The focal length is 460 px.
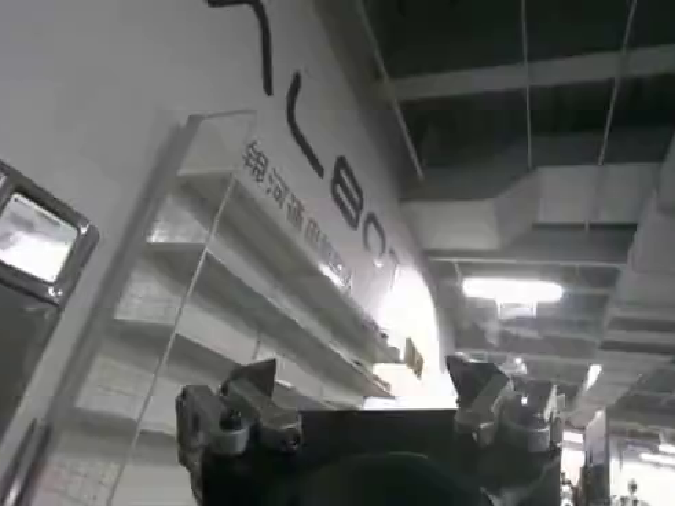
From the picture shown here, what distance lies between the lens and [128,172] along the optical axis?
1.91 metres

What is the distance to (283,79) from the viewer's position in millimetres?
3059

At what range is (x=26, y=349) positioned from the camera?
0.63m

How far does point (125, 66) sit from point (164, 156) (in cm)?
39.0

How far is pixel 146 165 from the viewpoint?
1995mm

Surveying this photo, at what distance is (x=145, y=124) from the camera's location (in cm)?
198.4

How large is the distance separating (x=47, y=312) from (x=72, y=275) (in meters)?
0.07

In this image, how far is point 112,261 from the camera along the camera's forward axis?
1839 millimetres

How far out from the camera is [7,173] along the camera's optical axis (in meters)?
0.59

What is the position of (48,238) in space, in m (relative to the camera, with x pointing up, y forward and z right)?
(0.020, 0.650, -0.410)

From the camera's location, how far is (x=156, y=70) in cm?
204.0

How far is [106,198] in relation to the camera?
5.948ft

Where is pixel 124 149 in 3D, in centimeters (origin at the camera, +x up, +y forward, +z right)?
(42.5, 188.6, -87.6)

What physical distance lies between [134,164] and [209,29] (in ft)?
2.99

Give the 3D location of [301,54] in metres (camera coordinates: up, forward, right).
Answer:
(1.412, 3.270, -0.254)

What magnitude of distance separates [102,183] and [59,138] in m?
0.22
